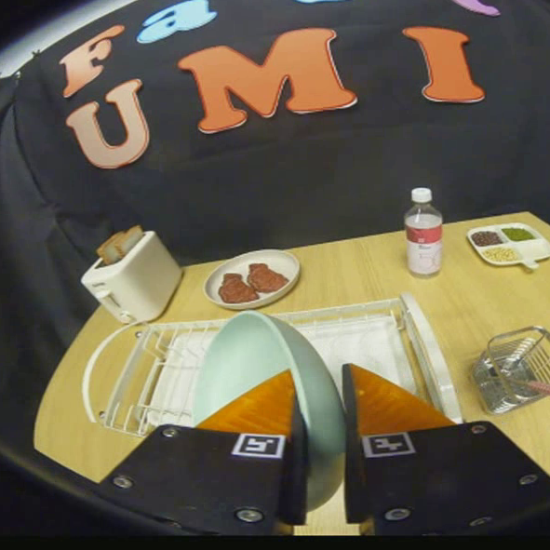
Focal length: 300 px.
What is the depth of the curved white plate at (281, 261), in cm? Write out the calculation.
Real size ≈ 19.7 cm
Edge pixels: (206, 295), (299, 264)
Apparent size = √((299 − 206)² + (295 − 264)²) = 98 px
Depth = focal length × real size / apparent size = 300 × 19.7 / 98 = 60.3 cm
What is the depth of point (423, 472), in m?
0.054
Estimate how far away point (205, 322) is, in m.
0.435
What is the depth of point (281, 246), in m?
0.731
